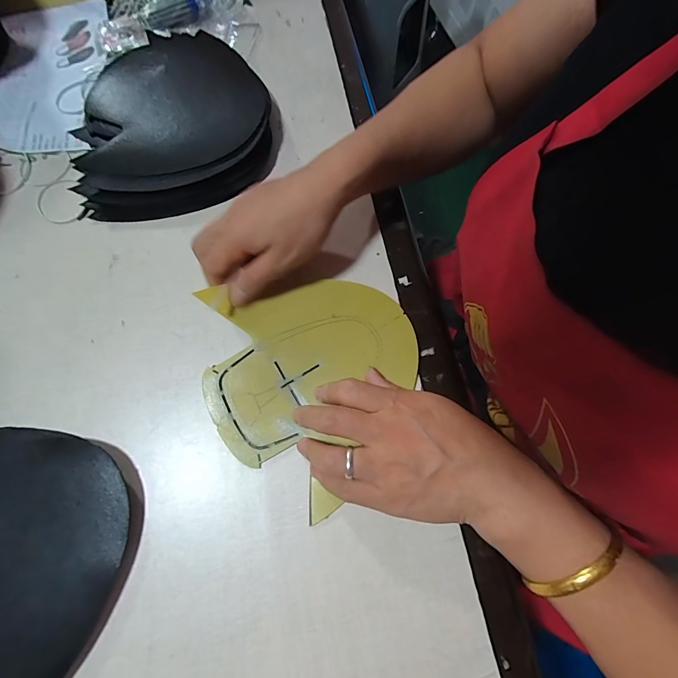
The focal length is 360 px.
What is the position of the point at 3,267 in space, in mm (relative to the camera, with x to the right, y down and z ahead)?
(-319, -68, 326)

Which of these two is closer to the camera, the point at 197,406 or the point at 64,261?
the point at 197,406

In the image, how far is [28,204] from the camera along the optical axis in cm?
34.6

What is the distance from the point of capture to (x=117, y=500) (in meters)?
0.271

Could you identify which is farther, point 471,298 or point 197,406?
point 197,406

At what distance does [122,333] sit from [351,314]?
0.205m

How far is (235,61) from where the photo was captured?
1.272 feet

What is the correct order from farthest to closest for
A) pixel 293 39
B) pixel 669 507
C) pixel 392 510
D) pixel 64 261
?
pixel 293 39 > pixel 64 261 > pixel 392 510 > pixel 669 507

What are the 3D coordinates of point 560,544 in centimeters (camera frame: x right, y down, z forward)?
(12.6, 11.7, 21.6)

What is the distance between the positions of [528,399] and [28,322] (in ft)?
1.319

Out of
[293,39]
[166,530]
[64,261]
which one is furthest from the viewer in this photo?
[293,39]

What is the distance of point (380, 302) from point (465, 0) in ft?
4.278

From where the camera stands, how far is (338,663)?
0.247 metres

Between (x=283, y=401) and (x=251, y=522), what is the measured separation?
0.092 m

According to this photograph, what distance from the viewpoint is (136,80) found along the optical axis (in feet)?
1.158

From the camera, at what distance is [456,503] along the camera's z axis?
236 millimetres

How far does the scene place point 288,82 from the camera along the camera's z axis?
0.390 m

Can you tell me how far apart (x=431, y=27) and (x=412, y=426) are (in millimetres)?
1698

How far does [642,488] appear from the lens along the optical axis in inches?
6.68

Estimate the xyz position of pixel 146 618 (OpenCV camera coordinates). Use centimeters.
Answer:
(-13.4, 19.4, 25.0)

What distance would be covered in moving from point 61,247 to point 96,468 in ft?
0.711

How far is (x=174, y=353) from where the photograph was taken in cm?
31.0

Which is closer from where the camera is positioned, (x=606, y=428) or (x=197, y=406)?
(x=606, y=428)
